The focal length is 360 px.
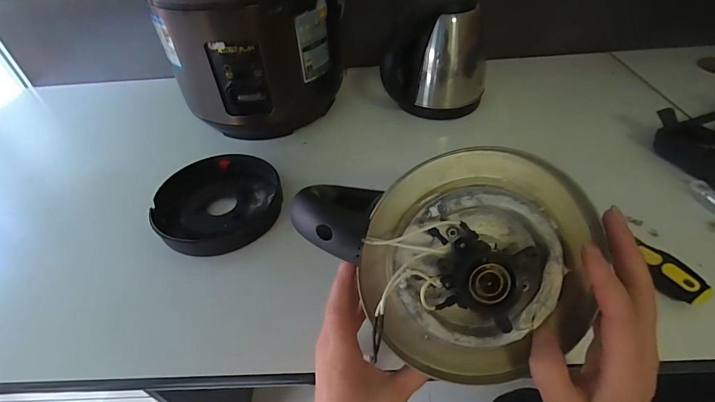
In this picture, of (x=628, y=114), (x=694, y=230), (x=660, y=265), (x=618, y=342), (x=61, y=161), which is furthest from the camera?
(x=61, y=161)

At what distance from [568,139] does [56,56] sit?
3.152ft

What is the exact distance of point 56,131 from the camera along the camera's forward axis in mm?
822

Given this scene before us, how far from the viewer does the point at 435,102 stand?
0.592 m

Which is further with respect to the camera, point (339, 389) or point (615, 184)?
point (615, 184)

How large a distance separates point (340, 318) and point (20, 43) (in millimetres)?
862

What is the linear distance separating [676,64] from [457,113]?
0.419m

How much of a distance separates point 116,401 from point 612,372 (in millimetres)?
764

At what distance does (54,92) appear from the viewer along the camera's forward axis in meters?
0.803

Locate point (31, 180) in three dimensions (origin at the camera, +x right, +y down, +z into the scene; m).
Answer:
(-0.713, -0.044, 0.791)

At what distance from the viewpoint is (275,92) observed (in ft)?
1.821

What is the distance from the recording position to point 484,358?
0.809 ft

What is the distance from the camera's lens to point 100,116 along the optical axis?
884 mm

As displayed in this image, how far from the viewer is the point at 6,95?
876 mm

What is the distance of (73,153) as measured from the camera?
0.855 metres

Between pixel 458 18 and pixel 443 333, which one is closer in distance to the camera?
pixel 443 333

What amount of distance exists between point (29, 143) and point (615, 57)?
48.40 inches

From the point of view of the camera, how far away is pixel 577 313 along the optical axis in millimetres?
236

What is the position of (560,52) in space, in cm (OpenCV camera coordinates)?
(41.0, -30.1, 73.3)

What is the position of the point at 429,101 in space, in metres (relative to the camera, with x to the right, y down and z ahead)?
(0.118, -0.163, 0.591)

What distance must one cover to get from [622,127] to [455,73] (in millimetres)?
270

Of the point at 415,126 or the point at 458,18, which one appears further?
the point at 415,126

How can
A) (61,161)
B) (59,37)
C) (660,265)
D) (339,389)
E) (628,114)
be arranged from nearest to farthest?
1. (339,389)
2. (660,265)
3. (628,114)
4. (59,37)
5. (61,161)
